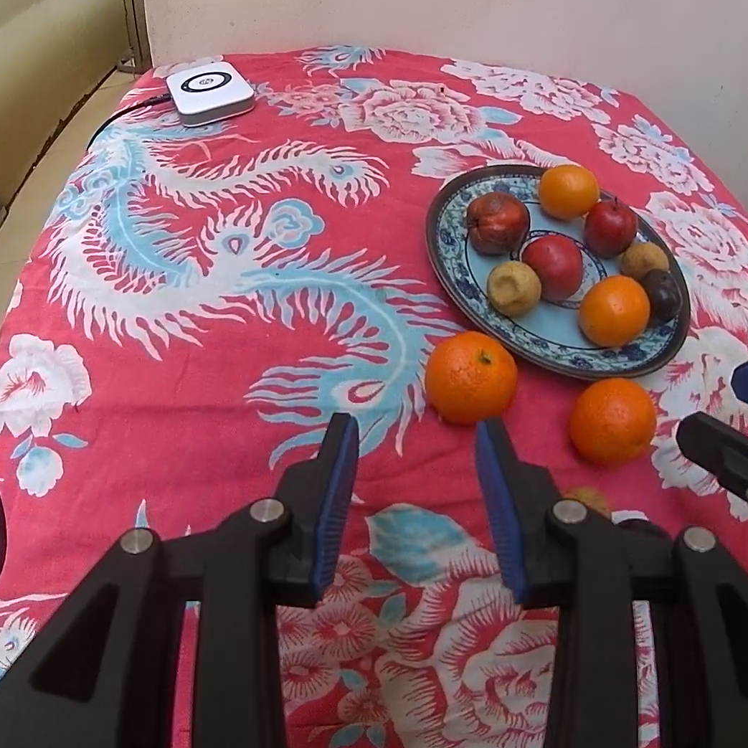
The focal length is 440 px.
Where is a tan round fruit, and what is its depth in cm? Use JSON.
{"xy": [513, 285], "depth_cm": 18.2}
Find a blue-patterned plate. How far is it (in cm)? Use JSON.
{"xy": [545, 337], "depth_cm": 19.1}
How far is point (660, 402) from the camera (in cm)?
18.3
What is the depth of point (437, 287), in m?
0.20
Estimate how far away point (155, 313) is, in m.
0.18
